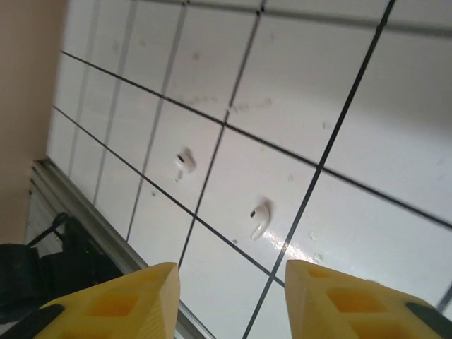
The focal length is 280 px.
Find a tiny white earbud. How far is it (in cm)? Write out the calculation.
Pixel: (259, 215)
Opposite edges: (259, 205), (260, 236)
Size in the image = sqrt((260 - 259)^2 + (236 - 205)^2) = 31 px
Physical size ≈ 2.7 cm
Distance = focal length * physical size / size in the image = 280 * 2.7 / 31 = 24.4 cm
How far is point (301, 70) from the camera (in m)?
0.21
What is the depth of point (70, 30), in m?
0.47
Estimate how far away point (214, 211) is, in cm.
27.3
